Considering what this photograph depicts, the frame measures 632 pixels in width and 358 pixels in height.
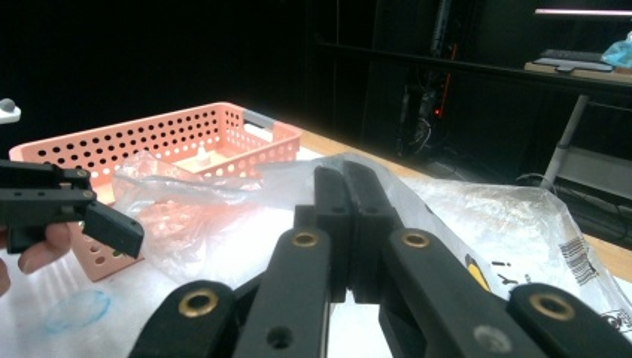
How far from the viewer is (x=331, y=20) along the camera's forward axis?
145.7cm

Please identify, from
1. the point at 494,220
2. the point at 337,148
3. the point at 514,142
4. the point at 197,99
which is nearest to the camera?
the point at 494,220

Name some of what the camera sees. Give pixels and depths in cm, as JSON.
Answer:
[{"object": "bag", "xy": [483, 215], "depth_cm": 31.1}]

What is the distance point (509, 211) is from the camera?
299mm

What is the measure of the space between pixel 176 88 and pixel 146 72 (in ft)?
0.346

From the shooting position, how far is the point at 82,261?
299mm

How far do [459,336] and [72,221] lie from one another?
232 mm

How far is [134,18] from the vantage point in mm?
869

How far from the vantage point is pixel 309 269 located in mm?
62

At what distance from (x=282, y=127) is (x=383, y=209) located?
388 millimetres

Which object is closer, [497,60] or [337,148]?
[337,148]

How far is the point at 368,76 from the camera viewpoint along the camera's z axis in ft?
5.055

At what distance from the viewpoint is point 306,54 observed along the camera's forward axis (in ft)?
4.742

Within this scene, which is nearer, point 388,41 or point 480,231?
point 480,231

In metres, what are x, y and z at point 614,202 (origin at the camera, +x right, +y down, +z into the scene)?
(1.271, 0.098, 1.367)

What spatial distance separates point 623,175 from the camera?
127.6 centimetres

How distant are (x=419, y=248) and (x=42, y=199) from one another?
0.705ft

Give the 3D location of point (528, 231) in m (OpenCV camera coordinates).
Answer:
(0.191, 0.048, 0.289)
